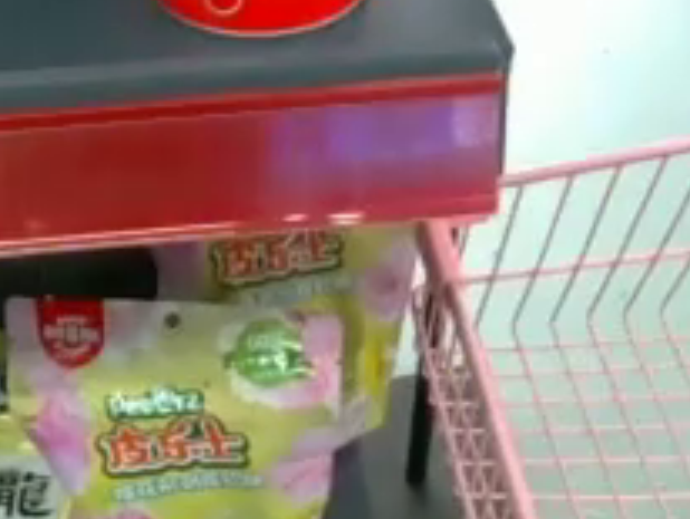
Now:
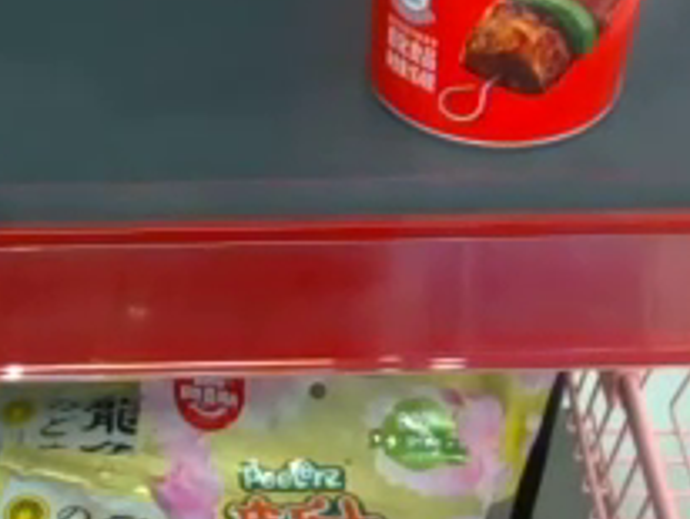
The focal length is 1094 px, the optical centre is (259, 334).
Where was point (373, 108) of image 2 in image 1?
[156, 13]
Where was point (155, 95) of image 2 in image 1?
out of view
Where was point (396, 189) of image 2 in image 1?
[170, 74]
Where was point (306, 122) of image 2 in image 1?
[93, 26]
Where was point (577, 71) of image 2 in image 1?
out of view
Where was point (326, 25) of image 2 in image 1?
out of view
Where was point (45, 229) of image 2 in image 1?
out of view
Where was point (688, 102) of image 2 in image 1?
out of view
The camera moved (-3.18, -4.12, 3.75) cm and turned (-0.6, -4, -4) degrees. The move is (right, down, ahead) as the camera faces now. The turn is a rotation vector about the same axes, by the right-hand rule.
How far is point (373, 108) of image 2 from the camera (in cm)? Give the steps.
Same point in image 1: (156, 13)
Lens distortion: small
With the camera's turn undone = (156, 13) rotated by (0.6, 4, 4) degrees = (255, -2)
Disparity in x = 255 - 373 = -118 px
Pixels from centre = 255 - 259 = -4 px
Depth = (focal length × move right - pixels from centre × move ahead) / disparity = (1094 × (-3.18) - (-4) × 3.75) / (-118) = (-3478.92 - (-15)) / (-118) = -3463.92 / (-118) = 29.4 cm
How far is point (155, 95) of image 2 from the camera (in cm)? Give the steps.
Same point in image 1: out of view, so can't triangulate
Depth by eye ≈ 29.4 cm
